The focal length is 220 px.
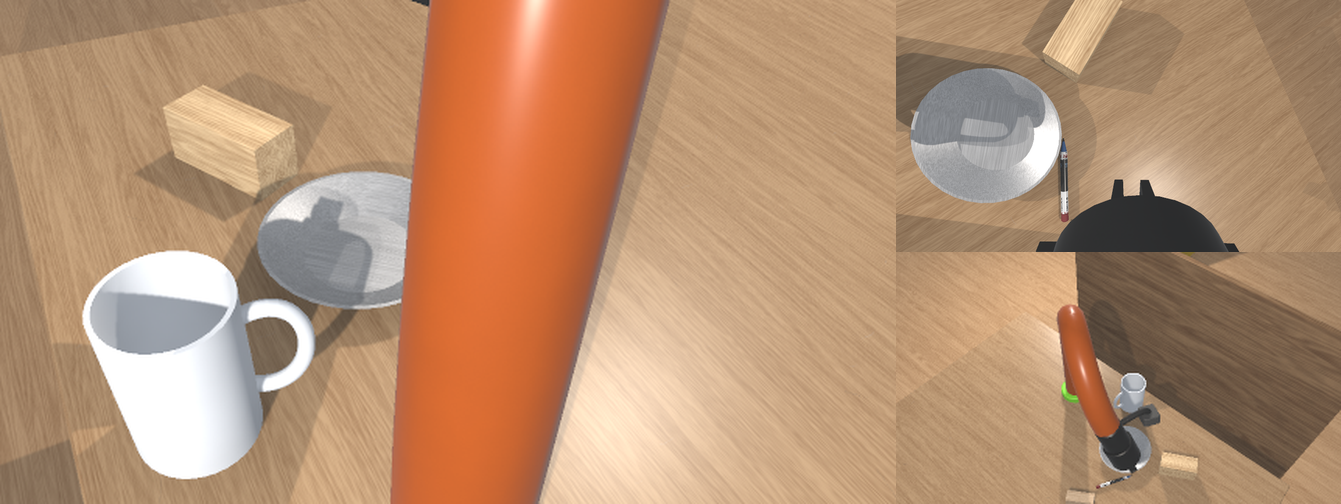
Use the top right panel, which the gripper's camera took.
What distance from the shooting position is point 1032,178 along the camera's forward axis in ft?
0.835

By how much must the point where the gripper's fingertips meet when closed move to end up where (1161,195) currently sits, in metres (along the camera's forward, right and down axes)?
(0.176, 0.054, 0.060)

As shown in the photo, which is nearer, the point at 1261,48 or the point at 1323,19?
the point at 1261,48

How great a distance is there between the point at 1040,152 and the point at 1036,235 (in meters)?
0.108

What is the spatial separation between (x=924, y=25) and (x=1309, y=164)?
2.019ft

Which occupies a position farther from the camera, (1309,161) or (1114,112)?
(1309,161)

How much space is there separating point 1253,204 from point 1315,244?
6.70 inches

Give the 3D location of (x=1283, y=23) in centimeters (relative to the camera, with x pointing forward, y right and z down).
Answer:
(117.8, 90.4, -56.2)

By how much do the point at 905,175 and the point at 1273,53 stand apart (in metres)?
1.490

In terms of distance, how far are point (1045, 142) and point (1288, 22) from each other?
1.502 meters

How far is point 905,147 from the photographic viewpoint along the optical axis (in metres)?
0.238

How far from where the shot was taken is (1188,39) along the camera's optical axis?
326 millimetres

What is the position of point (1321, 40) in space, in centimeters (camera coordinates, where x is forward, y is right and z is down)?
(125.2, 118.1, -49.3)

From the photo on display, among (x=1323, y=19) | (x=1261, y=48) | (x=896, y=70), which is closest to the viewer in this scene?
(x=896, y=70)

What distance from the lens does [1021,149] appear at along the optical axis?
264mm

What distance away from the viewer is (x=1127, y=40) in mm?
301

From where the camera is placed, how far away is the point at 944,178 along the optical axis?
23.2 cm

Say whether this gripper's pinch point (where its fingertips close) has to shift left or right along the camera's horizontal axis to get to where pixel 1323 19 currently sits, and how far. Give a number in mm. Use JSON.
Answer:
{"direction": "right", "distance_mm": 1191}

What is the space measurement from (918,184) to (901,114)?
0.079m

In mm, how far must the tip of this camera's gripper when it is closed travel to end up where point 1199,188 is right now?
233

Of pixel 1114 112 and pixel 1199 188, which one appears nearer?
pixel 1114 112

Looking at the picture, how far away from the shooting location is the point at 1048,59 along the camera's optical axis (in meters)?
0.243

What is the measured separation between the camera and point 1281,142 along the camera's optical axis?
375mm

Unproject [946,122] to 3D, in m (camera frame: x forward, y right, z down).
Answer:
(0.240, -0.191, -0.004)

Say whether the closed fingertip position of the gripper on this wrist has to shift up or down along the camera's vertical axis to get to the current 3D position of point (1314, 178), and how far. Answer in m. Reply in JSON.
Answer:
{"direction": "down", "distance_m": 0.053}

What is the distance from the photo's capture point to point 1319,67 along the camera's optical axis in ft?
4.106

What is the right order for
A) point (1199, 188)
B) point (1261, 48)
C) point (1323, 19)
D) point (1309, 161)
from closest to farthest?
point (1199, 188)
point (1261, 48)
point (1309, 161)
point (1323, 19)
